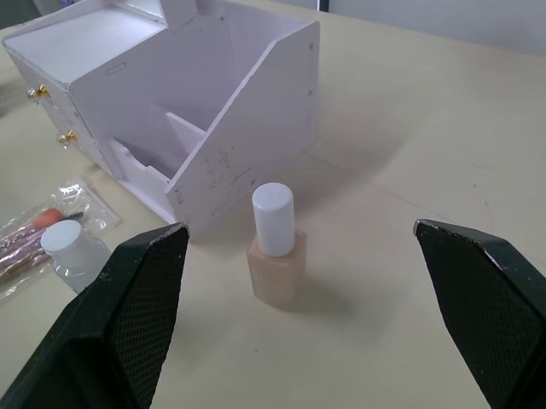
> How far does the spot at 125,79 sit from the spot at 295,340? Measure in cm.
27
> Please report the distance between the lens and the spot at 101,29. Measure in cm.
35
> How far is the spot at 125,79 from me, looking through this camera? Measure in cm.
30
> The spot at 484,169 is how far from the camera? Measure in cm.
35
